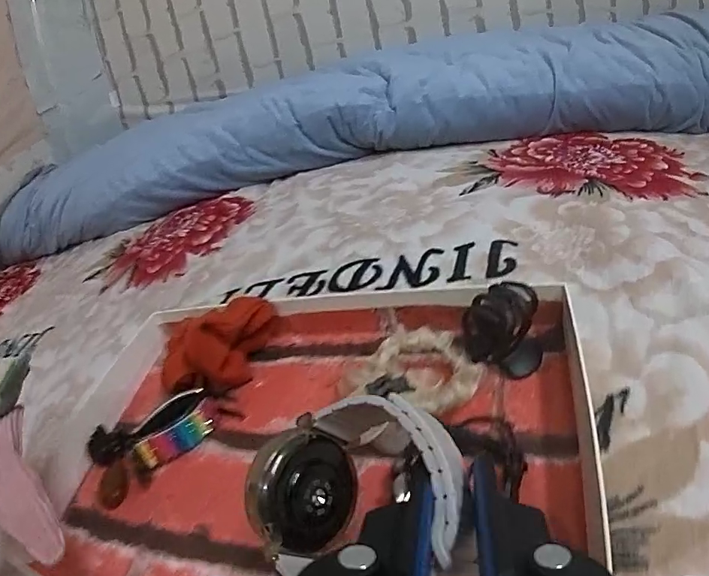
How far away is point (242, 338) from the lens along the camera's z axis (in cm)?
31.6

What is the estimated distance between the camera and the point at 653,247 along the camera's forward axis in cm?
30.8

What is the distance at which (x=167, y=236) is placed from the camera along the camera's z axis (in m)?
0.657

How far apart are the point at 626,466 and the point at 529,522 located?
0.472ft

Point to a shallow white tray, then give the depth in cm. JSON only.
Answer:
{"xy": [589, 424], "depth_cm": 17.7}

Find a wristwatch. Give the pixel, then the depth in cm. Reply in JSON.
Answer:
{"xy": [307, 499], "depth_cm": 11.8}

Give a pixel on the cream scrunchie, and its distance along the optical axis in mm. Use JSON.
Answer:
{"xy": [419, 372], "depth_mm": 253}

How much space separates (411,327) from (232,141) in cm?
54.9

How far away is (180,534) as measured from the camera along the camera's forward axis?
0.220 m

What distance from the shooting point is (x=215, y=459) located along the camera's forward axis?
0.262 m

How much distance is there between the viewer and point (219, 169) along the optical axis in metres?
0.734

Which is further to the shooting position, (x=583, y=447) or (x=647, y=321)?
(x=647, y=321)

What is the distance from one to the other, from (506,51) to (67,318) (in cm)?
75.8

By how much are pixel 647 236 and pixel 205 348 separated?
347 millimetres

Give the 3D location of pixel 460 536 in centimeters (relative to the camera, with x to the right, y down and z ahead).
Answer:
(2.3, 5.9, 9.6)

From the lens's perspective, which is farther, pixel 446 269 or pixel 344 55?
pixel 344 55

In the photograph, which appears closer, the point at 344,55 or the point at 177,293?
the point at 177,293

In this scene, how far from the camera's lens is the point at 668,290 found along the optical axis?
0.872 feet

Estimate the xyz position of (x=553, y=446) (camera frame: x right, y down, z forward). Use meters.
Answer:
(0.099, 0.079, 0.207)

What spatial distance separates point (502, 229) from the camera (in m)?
0.401
